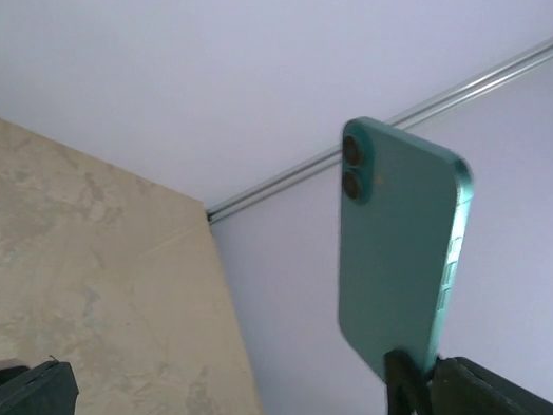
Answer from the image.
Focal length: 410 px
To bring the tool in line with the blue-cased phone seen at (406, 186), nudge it right.
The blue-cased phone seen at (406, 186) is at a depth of 16.5 cm.
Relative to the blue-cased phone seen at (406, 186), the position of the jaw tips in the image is lower.
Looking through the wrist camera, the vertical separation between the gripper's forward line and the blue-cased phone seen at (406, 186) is 1.8 cm up.
